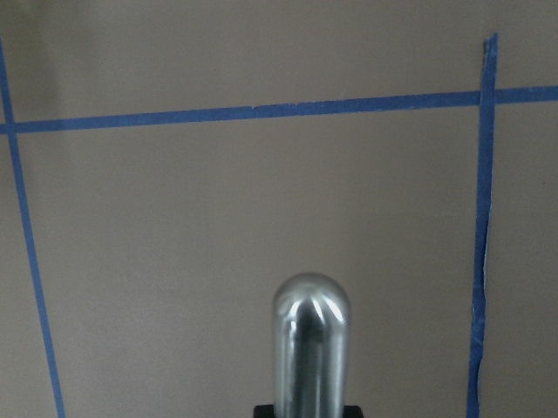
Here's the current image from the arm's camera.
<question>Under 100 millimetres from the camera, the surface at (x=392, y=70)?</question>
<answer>No.</answer>
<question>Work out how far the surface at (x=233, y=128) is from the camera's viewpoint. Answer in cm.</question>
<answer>32.0</answer>
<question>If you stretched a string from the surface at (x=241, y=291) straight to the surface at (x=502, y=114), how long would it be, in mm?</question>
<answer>239</answer>
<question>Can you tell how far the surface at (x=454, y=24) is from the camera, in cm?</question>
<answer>27.0</answer>
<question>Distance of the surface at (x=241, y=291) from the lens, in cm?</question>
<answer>34.8</answer>
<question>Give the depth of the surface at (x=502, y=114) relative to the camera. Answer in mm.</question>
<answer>274</answer>
